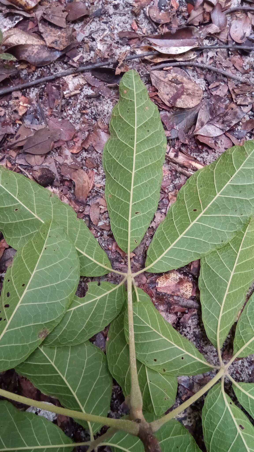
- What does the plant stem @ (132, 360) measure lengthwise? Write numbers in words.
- Ten centimetres
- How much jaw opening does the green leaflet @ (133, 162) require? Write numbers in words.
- Five centimetres
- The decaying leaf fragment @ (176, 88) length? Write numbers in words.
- Five centimetres
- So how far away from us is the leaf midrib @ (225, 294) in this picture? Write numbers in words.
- Twenty-five centimetres
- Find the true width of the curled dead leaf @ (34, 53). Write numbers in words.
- Two centimetres
